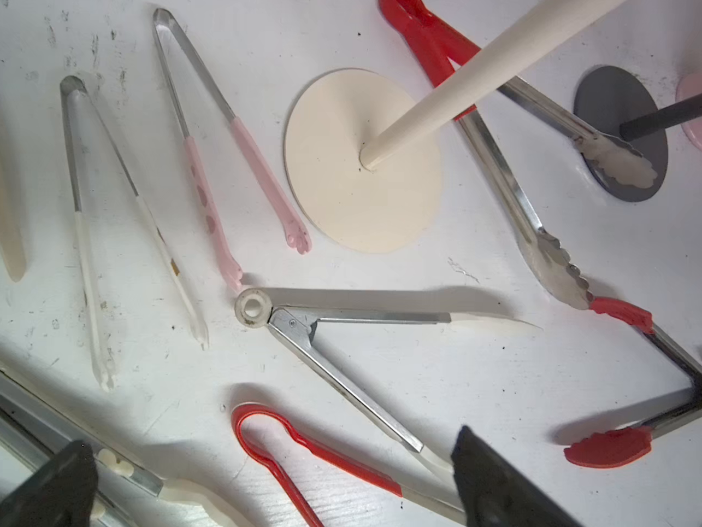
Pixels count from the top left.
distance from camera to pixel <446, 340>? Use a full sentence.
The distance between the camera and pixel <446, 340> comes out to 32.0 centimeters.
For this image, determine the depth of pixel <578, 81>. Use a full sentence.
Seen from the camera, pixel <578, 81> lies at a depth of 43.6 centimeters.
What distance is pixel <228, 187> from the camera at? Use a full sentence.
In this image, the depth of pixel <228, 187> is roughly 24.3 centimeters.
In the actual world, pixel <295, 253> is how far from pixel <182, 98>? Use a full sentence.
In the real scene, pixel <295, 253> and pixel <182, 98> are separated by 12.8 centimeters, point to point.
